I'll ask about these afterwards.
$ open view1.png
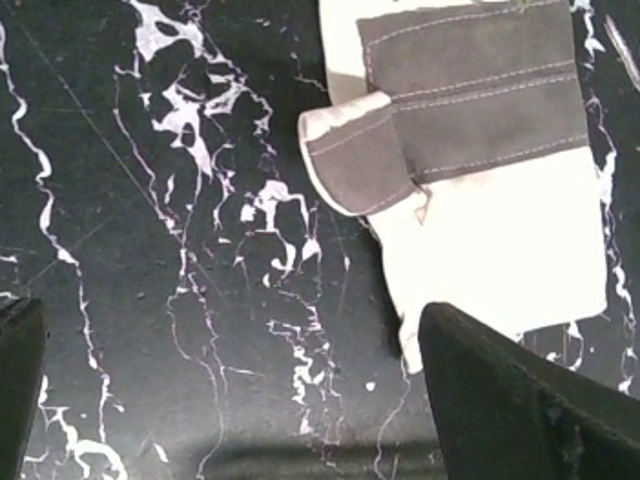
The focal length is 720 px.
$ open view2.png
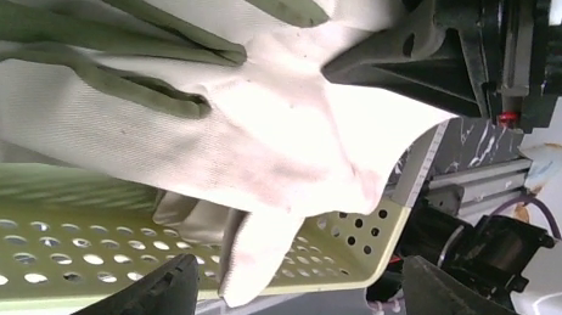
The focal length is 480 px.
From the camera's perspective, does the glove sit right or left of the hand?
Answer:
Left.
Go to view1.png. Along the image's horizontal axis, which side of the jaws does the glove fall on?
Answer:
Right.
